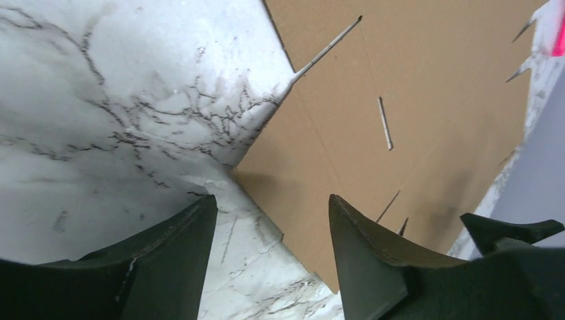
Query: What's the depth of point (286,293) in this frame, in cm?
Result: 22.6 cm
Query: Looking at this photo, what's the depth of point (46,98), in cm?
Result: 9.6 cm
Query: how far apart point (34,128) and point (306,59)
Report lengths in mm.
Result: 124 mm
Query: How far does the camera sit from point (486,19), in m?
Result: 0.295 m
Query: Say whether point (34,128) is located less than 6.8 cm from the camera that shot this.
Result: no
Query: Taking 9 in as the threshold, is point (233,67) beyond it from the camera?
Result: no
